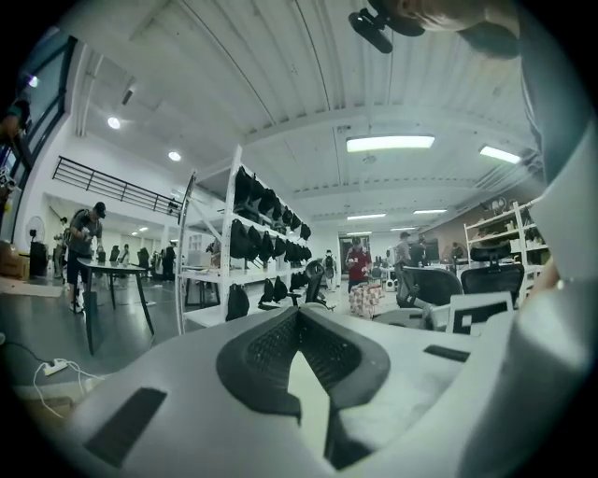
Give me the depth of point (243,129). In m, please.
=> 1.66 m
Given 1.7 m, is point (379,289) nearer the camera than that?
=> No
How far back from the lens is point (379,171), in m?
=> 2.65 m
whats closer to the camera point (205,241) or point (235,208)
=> Point (235,208)
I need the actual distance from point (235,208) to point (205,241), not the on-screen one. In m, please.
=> 5.40 m
